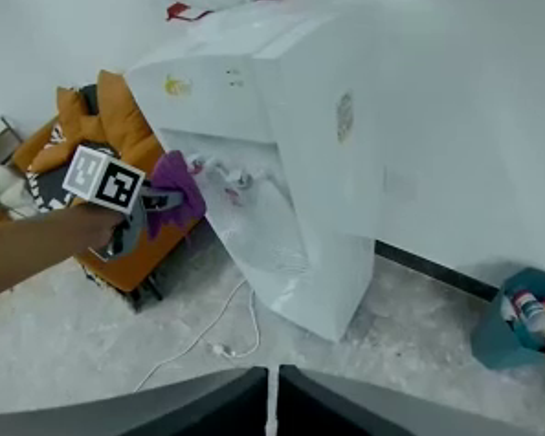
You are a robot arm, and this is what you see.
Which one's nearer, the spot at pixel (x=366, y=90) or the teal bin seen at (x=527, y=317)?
spot at pixel (x=366, y=90)

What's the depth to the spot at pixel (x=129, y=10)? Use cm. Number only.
81.7

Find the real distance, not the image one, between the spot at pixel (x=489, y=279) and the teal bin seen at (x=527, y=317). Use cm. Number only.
21.1

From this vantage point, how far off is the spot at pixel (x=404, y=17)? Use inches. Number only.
16.1

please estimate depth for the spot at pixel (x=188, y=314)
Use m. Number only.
1.035

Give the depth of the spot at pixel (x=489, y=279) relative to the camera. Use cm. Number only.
71.4

